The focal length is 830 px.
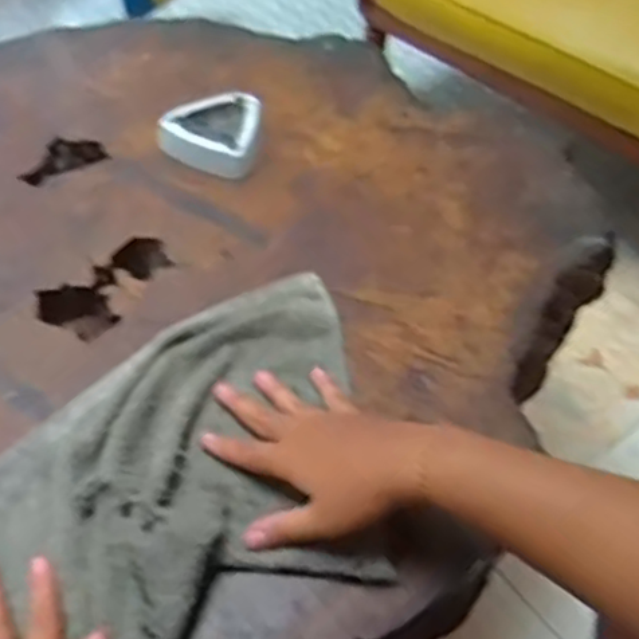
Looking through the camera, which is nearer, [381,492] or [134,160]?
[381,492]

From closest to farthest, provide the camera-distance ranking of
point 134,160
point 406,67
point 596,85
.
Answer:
point 134,160, point 596,85, point 406,67

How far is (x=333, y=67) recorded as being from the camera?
997 millimetres

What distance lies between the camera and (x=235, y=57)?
1020 millimetres

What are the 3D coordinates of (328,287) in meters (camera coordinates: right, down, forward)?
(0.008, -0.031, 0.781)

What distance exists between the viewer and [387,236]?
0.83 m

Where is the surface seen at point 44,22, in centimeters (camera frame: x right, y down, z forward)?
(-77.4, -83.5, 222.8)

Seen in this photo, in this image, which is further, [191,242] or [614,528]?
[191,242]

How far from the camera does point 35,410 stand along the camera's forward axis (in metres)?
0.70

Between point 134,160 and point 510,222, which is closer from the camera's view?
point 510,222

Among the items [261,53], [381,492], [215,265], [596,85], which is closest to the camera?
[381,492]

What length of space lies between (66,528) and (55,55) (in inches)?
27.23

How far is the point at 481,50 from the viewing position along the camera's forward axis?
4.493 ft

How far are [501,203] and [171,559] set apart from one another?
48.1 centimetres

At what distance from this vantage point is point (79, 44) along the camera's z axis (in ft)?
3.53

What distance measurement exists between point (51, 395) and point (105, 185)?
0.26 m

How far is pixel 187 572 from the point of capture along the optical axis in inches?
22.62

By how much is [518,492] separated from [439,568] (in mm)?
172

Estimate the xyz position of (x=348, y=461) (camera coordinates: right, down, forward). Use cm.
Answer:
(1.9, 9.3, 58.1)

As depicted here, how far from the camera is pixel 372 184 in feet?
2.84

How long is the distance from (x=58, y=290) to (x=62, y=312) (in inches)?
1.10

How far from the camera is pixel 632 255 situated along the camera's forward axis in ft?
4.59

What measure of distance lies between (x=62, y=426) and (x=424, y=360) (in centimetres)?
30.4
